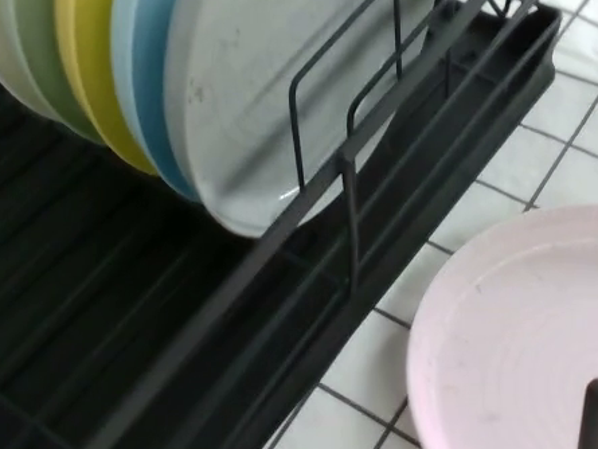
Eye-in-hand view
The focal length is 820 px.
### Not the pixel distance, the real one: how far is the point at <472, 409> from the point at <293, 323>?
They're about 9.6 centimetres apart.

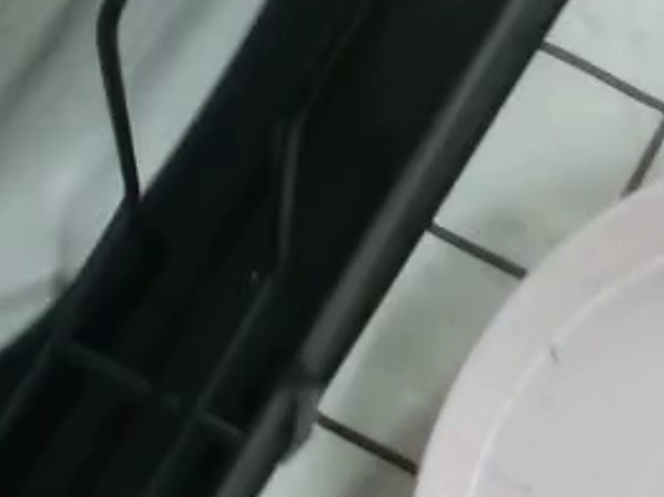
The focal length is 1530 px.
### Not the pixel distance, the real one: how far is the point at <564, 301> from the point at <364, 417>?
They're about 5.2 centimetres apart.

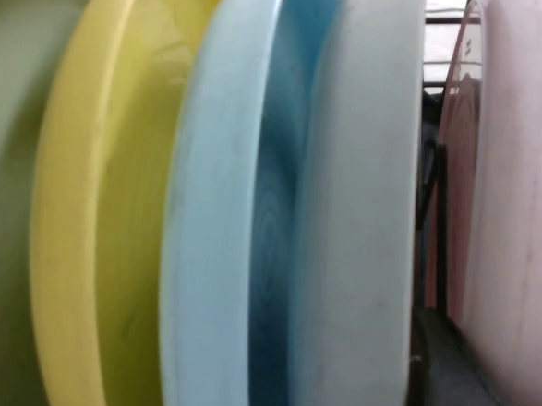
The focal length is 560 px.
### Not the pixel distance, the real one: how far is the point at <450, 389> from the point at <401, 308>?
They're about 1.3 centimetres apart.

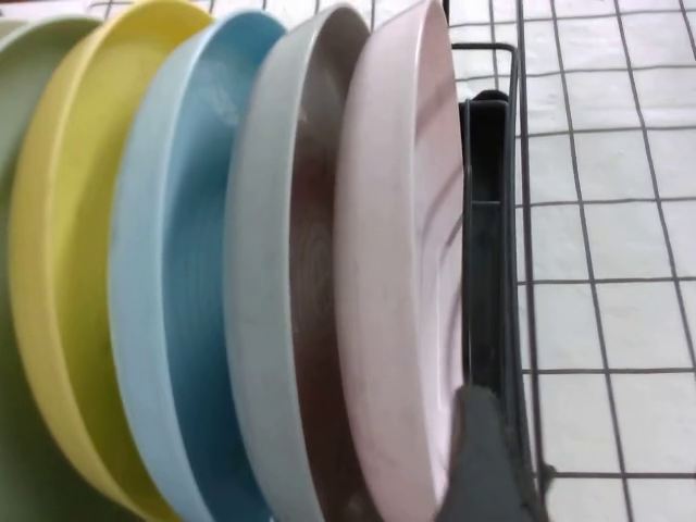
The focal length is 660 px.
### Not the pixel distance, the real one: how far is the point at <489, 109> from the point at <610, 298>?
They're about 14.2 centimetres apart.

